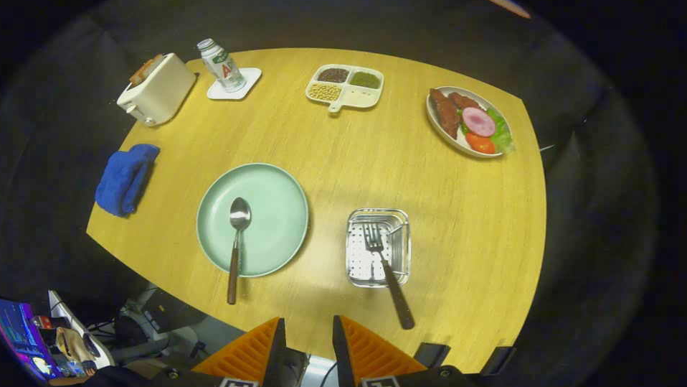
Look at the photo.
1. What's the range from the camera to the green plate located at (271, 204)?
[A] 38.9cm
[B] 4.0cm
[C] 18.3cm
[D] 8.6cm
[A]
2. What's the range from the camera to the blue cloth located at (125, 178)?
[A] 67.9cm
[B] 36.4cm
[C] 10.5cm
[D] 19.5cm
[B]
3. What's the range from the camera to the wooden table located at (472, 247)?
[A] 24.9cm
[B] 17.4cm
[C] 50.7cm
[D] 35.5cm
[D]
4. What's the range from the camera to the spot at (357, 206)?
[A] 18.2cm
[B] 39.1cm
[B]
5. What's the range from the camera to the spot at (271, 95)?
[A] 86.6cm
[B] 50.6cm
[B]
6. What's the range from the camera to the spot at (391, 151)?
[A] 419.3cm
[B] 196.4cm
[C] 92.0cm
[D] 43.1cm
[D]
